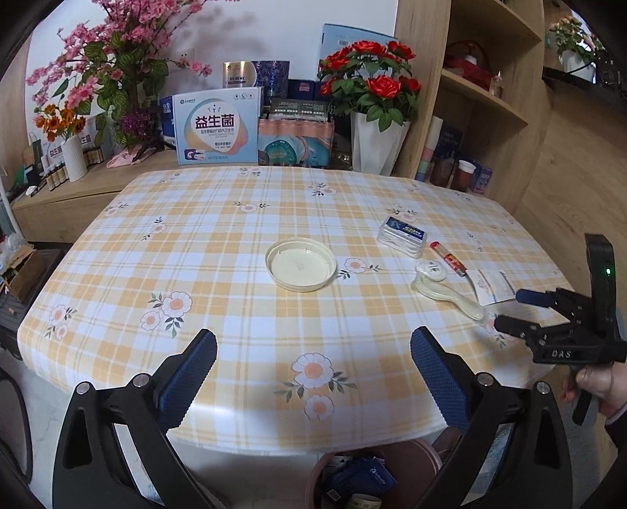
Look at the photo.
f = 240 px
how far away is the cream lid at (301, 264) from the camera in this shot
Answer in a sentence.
It's about 0.32 meters away.
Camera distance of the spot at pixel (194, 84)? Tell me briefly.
Maybe 0.68 meters.
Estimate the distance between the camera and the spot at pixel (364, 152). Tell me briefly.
Roughly 0.62 meters.
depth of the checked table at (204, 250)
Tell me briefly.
Around 0.32 meters.
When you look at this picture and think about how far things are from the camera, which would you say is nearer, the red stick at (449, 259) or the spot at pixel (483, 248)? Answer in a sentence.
The red stick at (449, 259) is in front.
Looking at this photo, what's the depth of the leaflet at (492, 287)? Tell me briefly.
Estimated at 0.31 meters.
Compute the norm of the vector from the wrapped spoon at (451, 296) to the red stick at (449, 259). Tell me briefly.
Around 0.10 meters.
